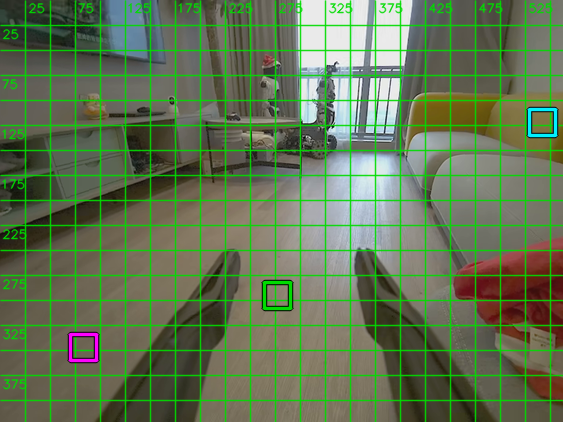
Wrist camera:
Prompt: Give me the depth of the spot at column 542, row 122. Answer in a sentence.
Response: The image puts the spot at column 542, row 122 at a depth of 5.1 feet.

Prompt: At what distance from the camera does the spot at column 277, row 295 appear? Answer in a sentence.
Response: In this image, the depth of the spot at column 277, row 295 is roughly 3.3 feet.

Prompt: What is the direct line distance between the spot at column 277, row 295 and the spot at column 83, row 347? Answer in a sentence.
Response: The distance of the spot at column 277, row 295 from the spot at column 83, row 347 is about 1.9 feet.

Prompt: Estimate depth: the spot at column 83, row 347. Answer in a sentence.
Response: The camera depth at the spot at column 83, row 347 is 2.7 feet.

